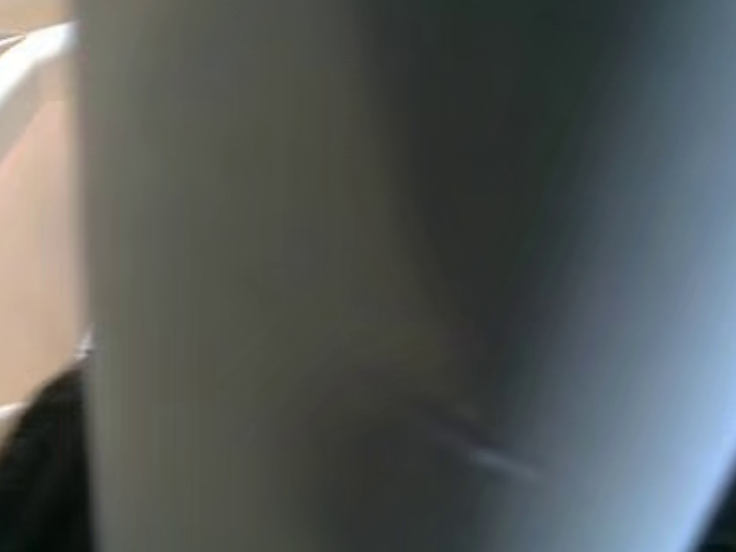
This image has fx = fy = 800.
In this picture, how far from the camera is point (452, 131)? I'd say 0.053 m.
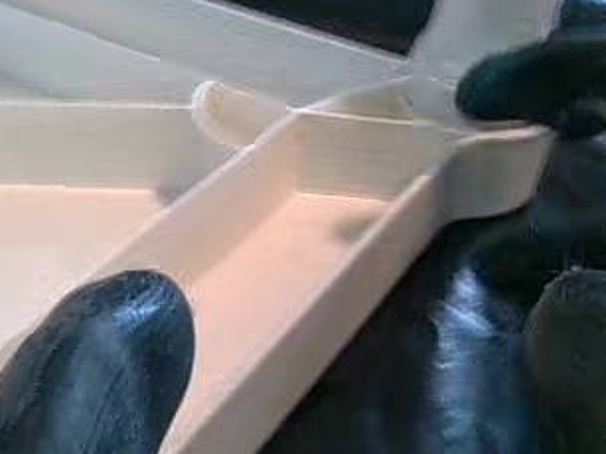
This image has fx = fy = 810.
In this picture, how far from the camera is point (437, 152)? I'd say 0.248 m.
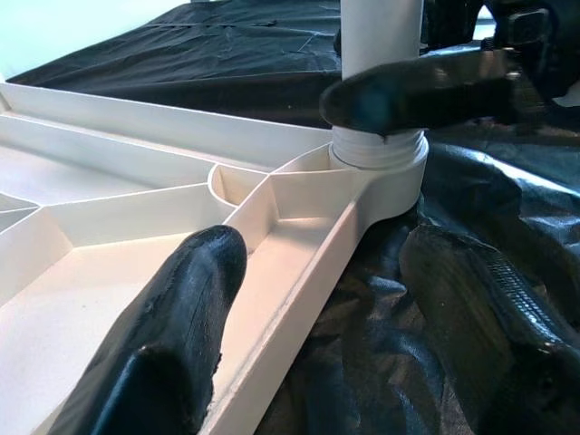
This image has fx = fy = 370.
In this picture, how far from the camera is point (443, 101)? I'd say 0.140 m.
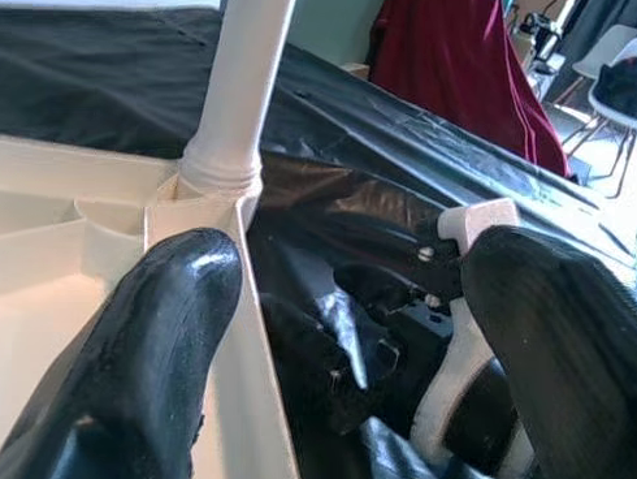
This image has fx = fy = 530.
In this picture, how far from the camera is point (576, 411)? I'd say 0.067 m.
